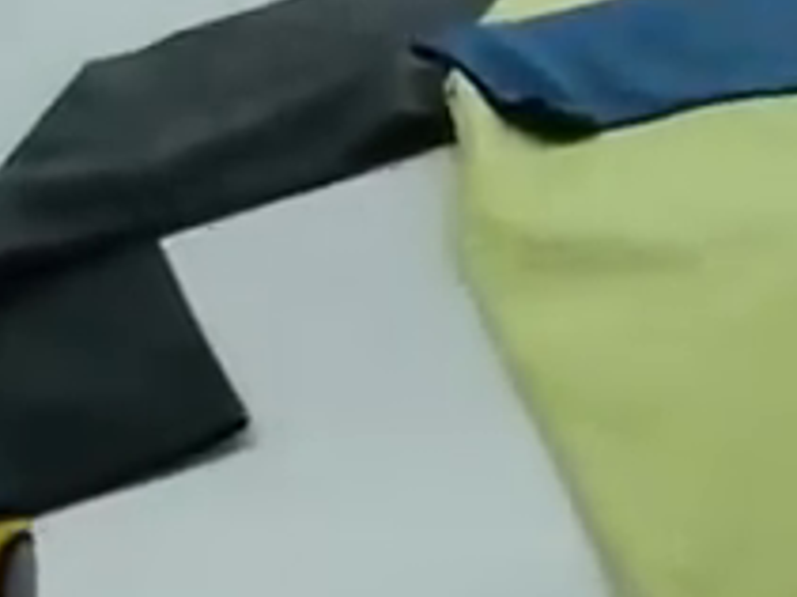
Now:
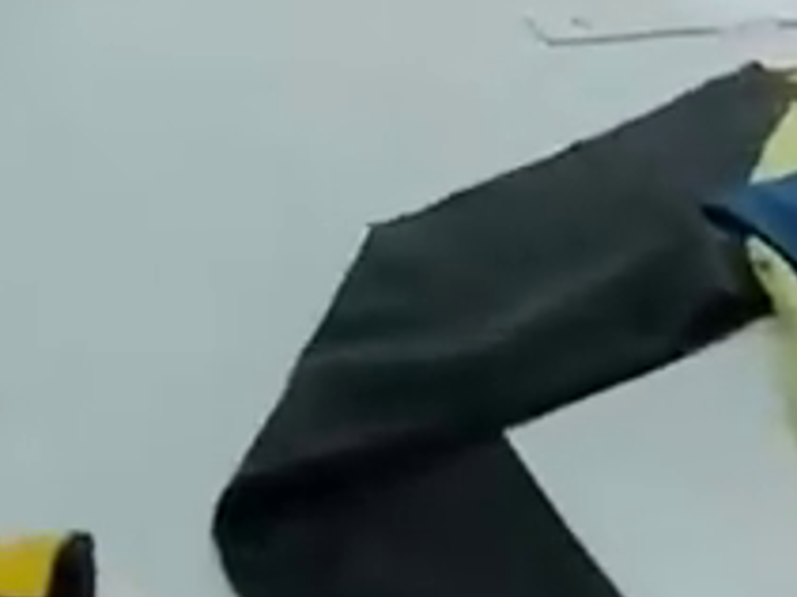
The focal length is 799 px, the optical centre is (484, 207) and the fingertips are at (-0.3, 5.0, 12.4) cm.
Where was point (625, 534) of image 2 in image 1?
[254, 339]
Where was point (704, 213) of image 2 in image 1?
[412, 48]
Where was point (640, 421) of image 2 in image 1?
[297, 236]
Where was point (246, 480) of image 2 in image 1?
out of view
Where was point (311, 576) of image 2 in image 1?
out of view
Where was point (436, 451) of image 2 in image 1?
[93, 257]
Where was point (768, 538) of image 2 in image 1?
[400, 350]
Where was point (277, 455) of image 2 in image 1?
out of view
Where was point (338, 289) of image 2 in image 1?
[43, 115]
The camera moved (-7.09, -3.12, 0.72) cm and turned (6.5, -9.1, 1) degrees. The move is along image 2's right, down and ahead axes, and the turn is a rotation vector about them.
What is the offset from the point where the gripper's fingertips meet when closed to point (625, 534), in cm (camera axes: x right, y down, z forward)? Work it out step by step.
In image 1: (254, 339)
Lens distortion: too large to triangulate
Depth ≈ 21.2 cm
Right of the camera ≈ 4.0 cm
Down from the camera ≈ 9.3 cm
Offset = (right, down, depth) − fingertips = (4.0, 9.3, 21.2) − (-0.3, 5.0, 12.4) = (4.3, 4.3, 8.8) cm
Between the fingers? no
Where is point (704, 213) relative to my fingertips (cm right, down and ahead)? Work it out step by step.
In image 1: (412, 48)
Lens distortion: small
Corrected for the turn = (412, 48) rotated by (-6.5, 9.1, -1) degrees = (538, 141)
Parallax in x = 538 − 704 = -166 px
Pixels from centre = 538 − 484 = 54 px
Depth = (focal length × move right − pixels from centre × move ahead) ÷ parallax = (799 × (-7.09) − 54 × 0.72) ÷ (-166) = (-5664.91 − 38.88) ÷ (-166) = -5703.79 ÷ (-166) = 34.4 cm
Right of the camera ≈ 9.7 cm
Down from the camera ≈ 0.3 cm
Offset = (right, down, depth) − fingertips = (9.7, 0.3, 34.4) − (-0.3, 5.0, 12.4) = (10.0, -4.7, 22.0) cm
Between the fingers? no
